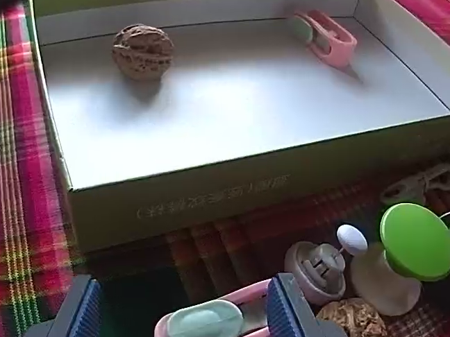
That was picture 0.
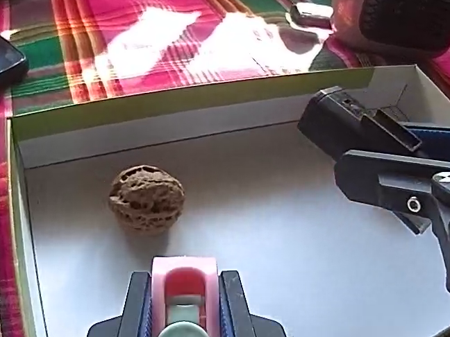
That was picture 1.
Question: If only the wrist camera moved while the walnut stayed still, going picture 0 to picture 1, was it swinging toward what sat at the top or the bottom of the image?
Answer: the top

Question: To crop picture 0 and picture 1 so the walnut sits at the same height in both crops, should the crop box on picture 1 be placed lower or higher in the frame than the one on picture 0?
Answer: lower

